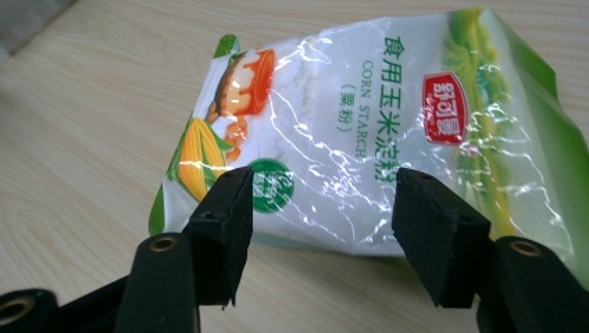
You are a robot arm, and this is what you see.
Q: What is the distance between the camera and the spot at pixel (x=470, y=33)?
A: 14.4 cm
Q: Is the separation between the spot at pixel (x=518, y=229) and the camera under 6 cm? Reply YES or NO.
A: NO
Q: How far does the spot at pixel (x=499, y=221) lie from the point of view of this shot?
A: 11.7 cm
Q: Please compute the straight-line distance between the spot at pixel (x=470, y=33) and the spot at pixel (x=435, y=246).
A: 12.0 cm
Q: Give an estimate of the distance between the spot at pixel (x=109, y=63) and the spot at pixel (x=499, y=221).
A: 33.3 cm
